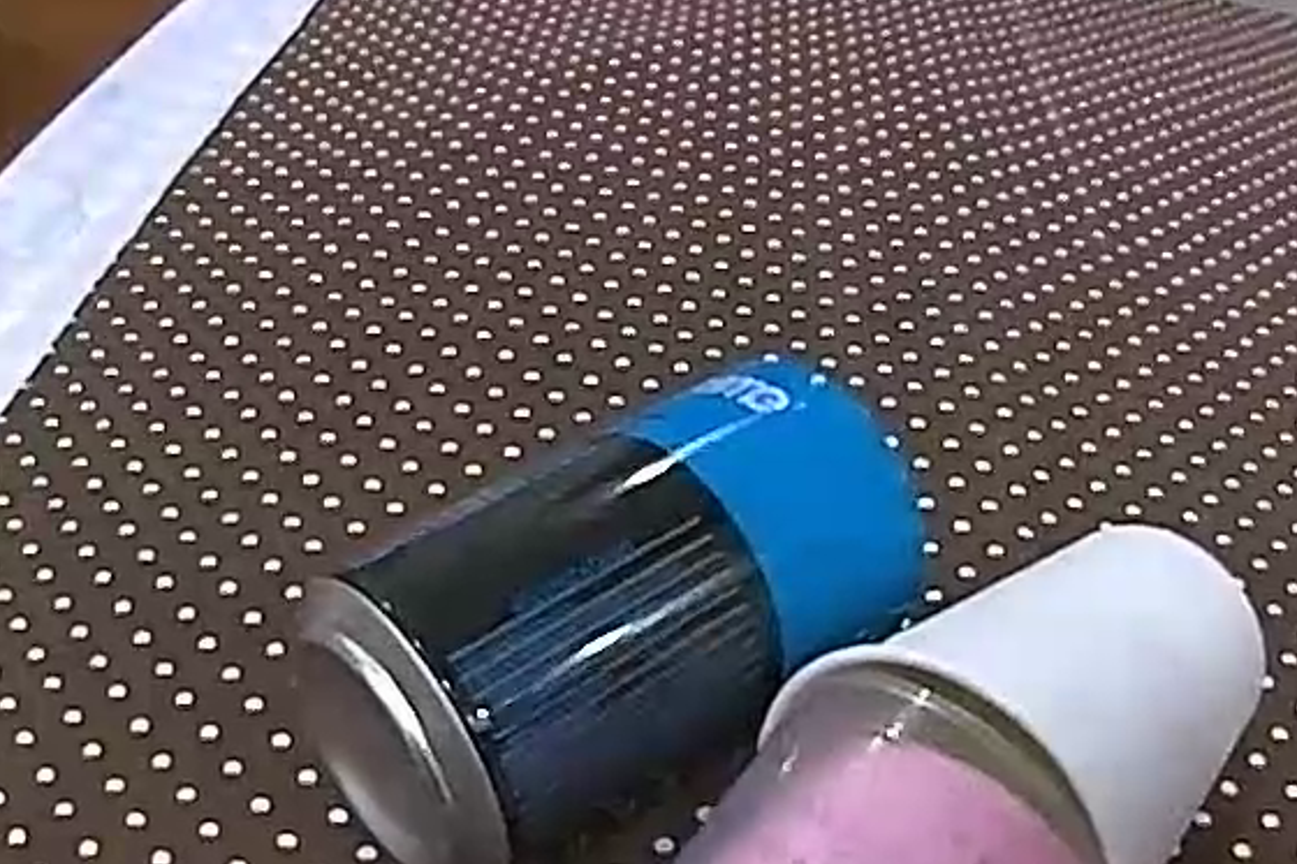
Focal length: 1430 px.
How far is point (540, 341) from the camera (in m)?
0.397
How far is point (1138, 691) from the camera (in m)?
0.230
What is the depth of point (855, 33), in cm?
58.6
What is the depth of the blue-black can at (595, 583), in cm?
25.5
